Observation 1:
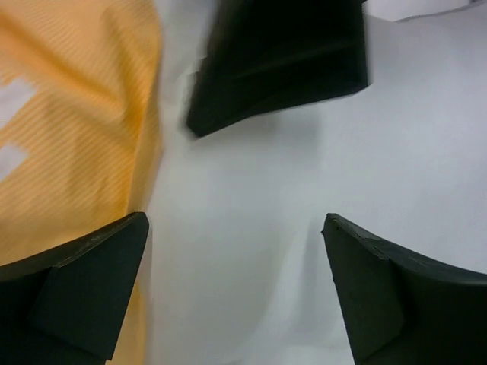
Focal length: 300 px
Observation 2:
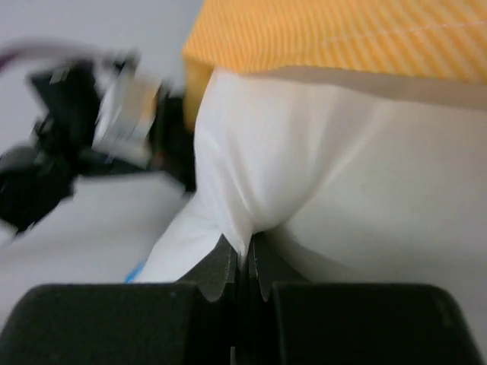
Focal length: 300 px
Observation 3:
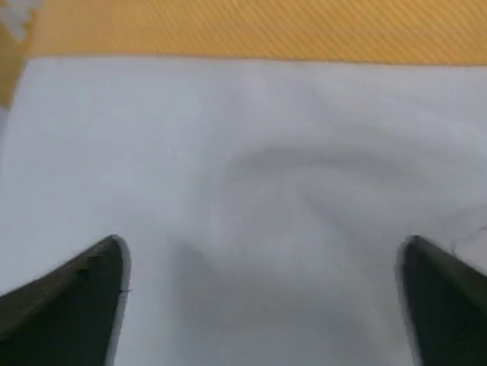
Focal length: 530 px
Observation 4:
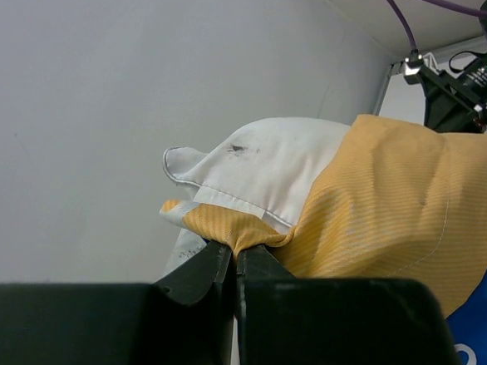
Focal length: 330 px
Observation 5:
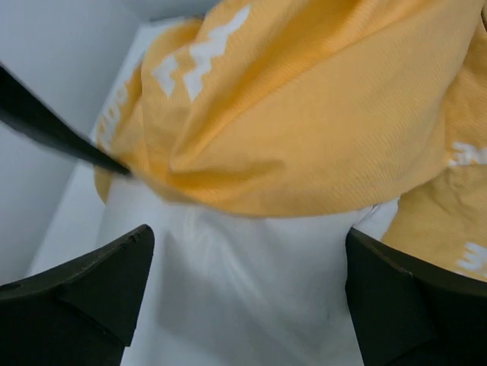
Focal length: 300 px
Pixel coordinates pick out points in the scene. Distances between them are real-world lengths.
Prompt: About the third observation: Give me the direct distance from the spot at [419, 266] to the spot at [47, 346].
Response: That's roughly 8.7 centimeters.

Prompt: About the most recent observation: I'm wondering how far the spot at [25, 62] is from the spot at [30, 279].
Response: ~61.4 centimeters

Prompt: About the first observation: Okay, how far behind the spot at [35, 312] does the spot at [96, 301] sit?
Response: Estimated 2.9 centimeters.

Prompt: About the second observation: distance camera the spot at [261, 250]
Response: About 10.5 centimeters from the camera.

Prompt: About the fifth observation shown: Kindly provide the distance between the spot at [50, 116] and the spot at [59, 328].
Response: roughly 11.6 centimeters

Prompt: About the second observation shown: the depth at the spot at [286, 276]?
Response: About 8.2 centimeters from the camera.

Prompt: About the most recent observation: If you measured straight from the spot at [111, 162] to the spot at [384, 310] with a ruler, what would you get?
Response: Just about 15.6 centimeters.

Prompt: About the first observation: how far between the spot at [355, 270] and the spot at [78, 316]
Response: 9.3 centimeters

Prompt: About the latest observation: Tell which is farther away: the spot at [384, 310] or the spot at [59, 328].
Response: The spot at [384, 310] lies farther out.

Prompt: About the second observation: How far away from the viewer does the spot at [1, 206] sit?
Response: It's 26.4 centimeters away.

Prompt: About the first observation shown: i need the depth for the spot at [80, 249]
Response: The spot at [80, 249] sits about 9.7 centimeters away.

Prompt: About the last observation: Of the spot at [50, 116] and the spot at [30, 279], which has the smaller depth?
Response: The closer one is the spot at [30, 279].

